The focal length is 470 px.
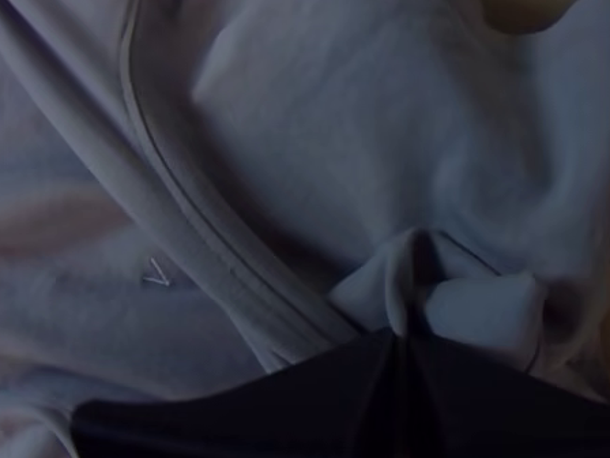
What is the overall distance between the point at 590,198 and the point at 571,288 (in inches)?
0.85

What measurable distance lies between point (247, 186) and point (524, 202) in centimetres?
7.8

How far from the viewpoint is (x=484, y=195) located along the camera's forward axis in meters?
0.104

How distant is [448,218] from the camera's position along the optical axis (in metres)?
0.108

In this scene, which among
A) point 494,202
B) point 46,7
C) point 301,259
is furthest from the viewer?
point 46,7

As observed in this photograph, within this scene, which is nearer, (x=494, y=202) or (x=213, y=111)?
(x=494, y=202)

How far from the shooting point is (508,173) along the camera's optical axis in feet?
0.335

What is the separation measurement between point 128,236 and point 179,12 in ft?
0.290

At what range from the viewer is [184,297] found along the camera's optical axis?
0.443ft

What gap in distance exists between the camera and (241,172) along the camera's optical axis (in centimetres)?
13.8

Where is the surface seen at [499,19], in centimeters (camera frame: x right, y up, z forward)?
(7.0, 8.0, 15.4)

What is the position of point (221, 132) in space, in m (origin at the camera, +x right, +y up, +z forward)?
(-0.026, 0.029, 0.141)

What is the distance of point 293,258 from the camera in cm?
13.1

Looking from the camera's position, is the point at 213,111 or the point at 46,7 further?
the point at 46,7

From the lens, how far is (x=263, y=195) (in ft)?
0.444

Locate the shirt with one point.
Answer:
[338, 85]

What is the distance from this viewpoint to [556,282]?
95 mm

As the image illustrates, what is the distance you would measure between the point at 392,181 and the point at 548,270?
4.4 cm
